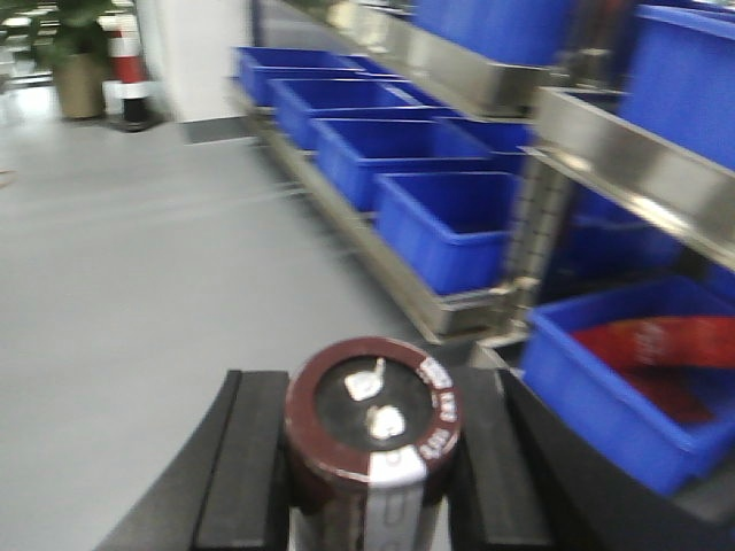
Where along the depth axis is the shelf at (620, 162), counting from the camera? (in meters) ~0.814 m
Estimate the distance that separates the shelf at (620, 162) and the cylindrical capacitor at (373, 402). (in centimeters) ~81.3 cm
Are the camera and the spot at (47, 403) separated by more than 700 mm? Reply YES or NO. YES
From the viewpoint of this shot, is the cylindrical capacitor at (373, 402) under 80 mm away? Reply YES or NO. NO
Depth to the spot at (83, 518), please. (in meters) ~1.188 m
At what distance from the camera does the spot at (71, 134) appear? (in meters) ~2.771 m
